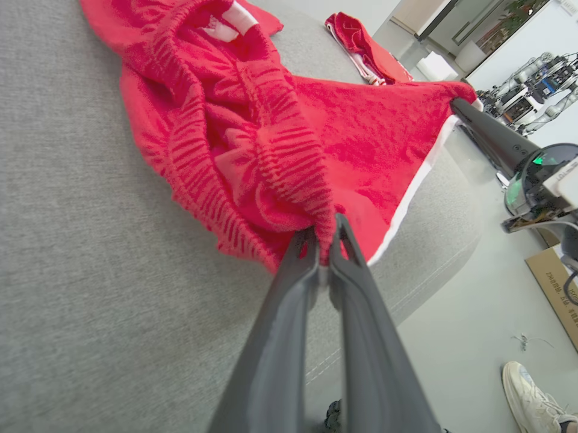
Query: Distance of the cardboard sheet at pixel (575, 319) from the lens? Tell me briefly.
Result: The cardboard sheet at pixel (575, 319) is at a depth of 1.103 m.
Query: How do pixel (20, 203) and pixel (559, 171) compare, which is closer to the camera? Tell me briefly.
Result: Of pixel (20, 203) and pixel (559, 171), the one in front from the camera's view is pixel (20, 203).
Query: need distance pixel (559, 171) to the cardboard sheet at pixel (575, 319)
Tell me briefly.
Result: The distance separating pixel (559, 171) and the cardboard sheet at pixel (575, 319) is roughly 1.479 m.
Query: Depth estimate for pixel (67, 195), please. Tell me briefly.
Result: From the lens, pixel (67, 195) is about 0.135 m away.
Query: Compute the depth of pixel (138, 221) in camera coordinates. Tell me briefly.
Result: The distance between the lens and pixel (138, 221) is 0.148 m.
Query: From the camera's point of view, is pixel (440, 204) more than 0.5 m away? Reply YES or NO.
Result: NO
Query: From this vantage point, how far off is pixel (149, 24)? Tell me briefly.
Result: The depth of pixel (149, 24) is 0.172 m.
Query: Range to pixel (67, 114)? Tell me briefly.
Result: Pixel (67, 114) appears at a camera distance of 0.151 m.
